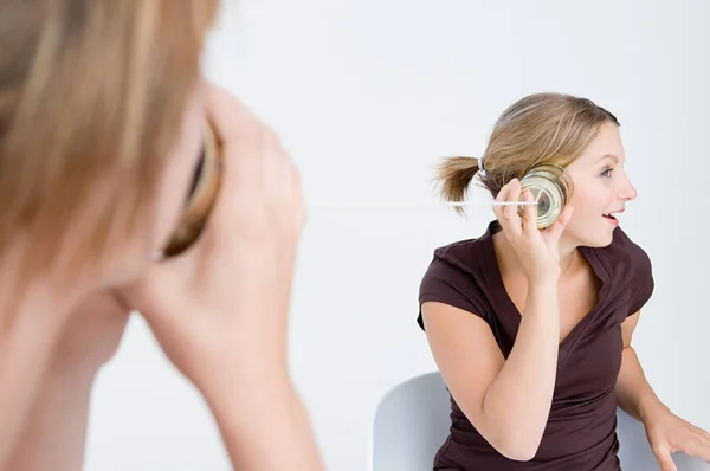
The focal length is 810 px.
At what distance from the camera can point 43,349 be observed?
0.49 metres

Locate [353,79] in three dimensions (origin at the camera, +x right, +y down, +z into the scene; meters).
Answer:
(0.00, -0.42, 2.21)

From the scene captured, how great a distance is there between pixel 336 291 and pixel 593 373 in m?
1.02

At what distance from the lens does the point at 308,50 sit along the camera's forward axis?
2.21 meters

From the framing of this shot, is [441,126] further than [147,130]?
Yes

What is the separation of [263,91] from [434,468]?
1.23 meters

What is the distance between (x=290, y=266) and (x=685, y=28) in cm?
201

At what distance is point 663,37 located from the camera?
218 centimetres

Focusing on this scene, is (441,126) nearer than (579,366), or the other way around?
(579,366)

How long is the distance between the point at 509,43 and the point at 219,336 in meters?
1.90

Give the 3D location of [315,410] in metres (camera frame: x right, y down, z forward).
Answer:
(-0.10, 0.45, 2.10)

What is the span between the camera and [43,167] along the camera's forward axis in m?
0.36

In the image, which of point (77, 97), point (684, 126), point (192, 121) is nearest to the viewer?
point (77, 97)

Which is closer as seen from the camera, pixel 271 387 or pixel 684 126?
pixel 271 387

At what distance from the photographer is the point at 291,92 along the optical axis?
2.22m

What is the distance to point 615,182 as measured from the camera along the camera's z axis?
1319 mm

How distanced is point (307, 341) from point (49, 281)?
5.84ft

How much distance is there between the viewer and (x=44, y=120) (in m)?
0.35

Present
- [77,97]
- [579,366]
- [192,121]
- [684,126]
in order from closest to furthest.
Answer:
[77,97], [192,121], [579,366], [684,126]

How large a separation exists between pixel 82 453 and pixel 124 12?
401mm

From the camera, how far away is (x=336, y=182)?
223 centimetres

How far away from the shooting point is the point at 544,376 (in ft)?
3.68

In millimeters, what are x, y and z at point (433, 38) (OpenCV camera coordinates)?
(213, -533, 2195)
